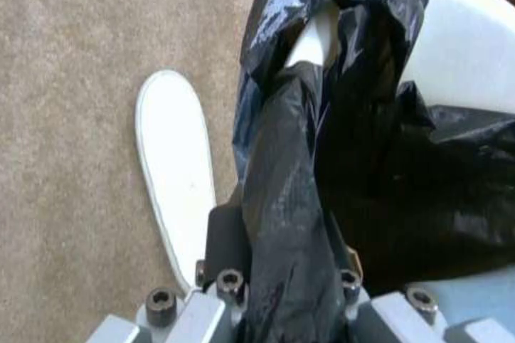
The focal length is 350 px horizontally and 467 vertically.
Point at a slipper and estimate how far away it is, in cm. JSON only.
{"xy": [176, 167], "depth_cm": 48.8}
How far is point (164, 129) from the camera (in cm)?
49.7
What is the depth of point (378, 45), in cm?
12.7
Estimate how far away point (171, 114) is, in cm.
50.7
